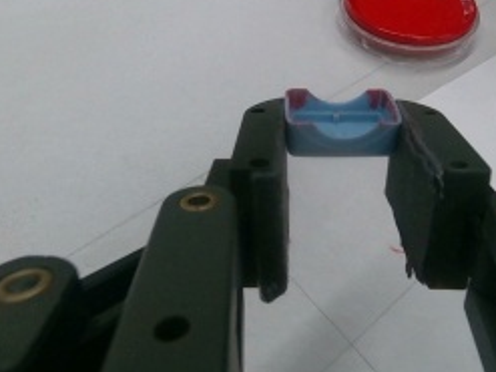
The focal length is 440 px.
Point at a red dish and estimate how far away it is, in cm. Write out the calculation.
Position in the image: (408, 7)
Endpoints: (344, 11), (478, 11)
Size in the image = 478 - 344 = 134 px
Actual size ≈ 7.6 cm
Depth = focal length · actual size / size in the image = 440 · 7.6 / 134 = 25.0 cm
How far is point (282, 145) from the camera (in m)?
0.09
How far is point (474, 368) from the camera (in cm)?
14.1
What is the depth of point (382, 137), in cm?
10.6
